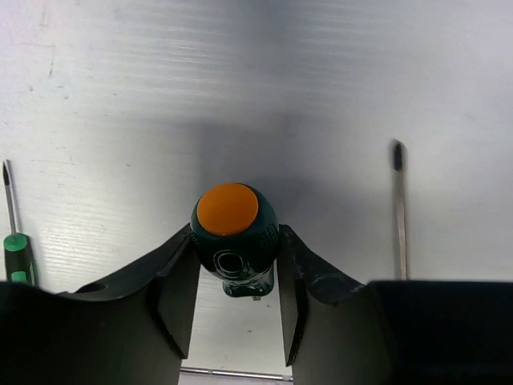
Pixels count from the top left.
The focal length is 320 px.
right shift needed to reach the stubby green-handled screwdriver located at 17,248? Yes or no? No.
